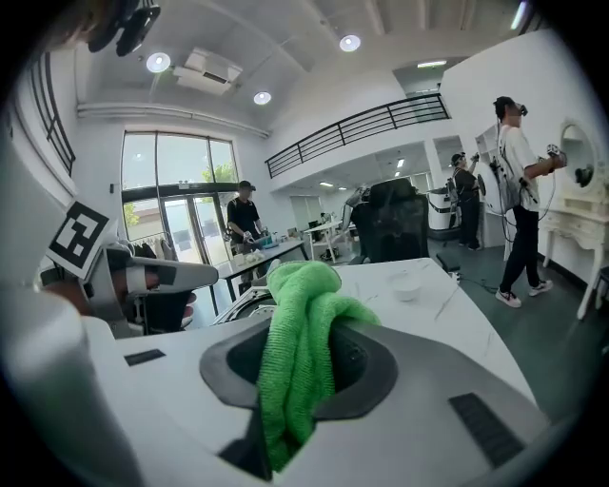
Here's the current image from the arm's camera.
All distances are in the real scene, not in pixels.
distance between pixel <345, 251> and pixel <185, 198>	4.41 m.
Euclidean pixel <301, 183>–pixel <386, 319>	5.29 m.
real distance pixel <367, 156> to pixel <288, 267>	4.28 m.
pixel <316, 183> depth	5.26 m.
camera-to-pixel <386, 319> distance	0.28 m.
